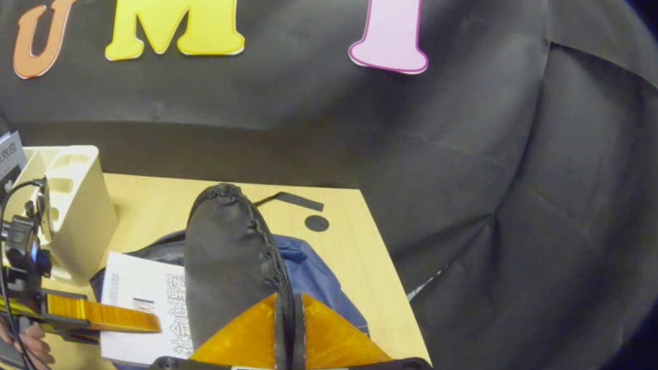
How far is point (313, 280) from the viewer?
409 mm

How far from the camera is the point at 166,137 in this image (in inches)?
22.24

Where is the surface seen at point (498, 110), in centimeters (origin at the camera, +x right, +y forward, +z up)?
(44.5, 59.0, 22.1)

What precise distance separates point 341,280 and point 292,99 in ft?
1.393

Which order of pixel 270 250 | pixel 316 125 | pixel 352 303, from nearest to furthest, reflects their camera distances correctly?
pixel 270 250 < pixel 352 303 < pixel 316 125

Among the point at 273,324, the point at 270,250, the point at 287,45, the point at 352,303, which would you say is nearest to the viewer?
the point at 273,324

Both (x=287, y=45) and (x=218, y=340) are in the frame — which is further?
(x=287, y=45)

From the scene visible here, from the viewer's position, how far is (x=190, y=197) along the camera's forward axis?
616mm

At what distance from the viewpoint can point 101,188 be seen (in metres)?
0.405

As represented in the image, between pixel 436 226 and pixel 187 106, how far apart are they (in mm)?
774

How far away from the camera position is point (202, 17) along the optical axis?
42.2cm

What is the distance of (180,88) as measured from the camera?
0.505m

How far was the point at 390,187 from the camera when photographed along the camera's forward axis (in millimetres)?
720

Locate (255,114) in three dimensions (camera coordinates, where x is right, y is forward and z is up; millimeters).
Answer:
(-154, 560, 177)

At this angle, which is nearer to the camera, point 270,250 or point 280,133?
point 270,250

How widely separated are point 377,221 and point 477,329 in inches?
21.71

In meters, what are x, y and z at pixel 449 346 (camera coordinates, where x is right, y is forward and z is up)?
(0.465, 0.745, -0.632)

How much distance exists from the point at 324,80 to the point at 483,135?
432mm

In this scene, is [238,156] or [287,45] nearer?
[287,45]

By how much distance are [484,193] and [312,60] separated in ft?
2.014

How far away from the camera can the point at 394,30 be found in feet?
1.529

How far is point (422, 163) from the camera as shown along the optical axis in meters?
0.673

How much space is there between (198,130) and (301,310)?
57.1 cm
